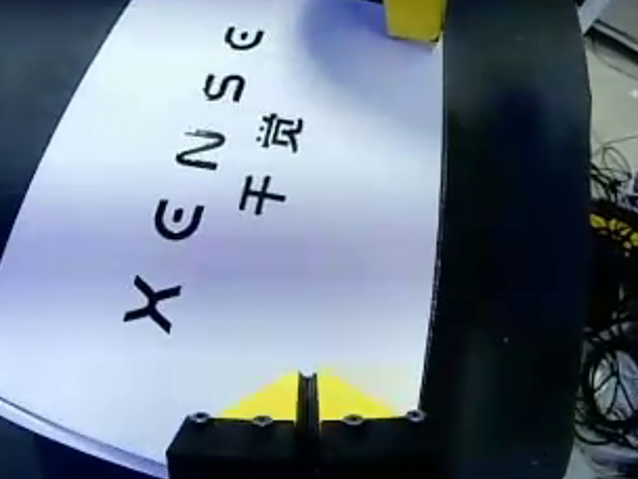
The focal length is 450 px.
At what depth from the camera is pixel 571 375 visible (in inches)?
6.82

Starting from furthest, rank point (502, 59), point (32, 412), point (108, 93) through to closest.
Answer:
1. point (502, 59)
2. point (108, 93)
3. point (32, 412)

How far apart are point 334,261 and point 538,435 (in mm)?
126

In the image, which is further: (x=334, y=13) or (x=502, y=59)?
(x=502, y=59)

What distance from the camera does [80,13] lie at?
0.208 m

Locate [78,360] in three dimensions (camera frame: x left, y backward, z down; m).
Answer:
(0.067, -0.108, 0.035)

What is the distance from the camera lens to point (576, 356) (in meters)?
0.176

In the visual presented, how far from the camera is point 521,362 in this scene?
0.566 ft

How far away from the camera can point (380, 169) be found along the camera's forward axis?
5.54 inches

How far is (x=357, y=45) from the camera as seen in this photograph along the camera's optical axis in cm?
16.3

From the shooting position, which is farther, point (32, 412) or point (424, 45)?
point (424, 45)

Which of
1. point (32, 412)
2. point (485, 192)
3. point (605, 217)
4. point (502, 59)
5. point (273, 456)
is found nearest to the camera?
point (273, 456)

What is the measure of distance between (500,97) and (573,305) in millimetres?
116

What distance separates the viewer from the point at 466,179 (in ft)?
0.650

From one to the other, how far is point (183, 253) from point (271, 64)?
0.077 meters

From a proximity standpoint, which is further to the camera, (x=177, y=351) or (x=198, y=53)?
(x=198, y=53)

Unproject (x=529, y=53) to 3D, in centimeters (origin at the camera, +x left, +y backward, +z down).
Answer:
(-13.1, -23.5, -11.3)

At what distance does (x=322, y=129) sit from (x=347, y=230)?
36 millimetres

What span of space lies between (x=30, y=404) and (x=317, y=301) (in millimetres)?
94

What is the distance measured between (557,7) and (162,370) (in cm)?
33.4

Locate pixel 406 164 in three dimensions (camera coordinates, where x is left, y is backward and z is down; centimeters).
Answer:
(-2.9, -14.3, -2.4)

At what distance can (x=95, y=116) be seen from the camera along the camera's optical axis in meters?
0.136

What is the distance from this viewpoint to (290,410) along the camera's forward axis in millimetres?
91
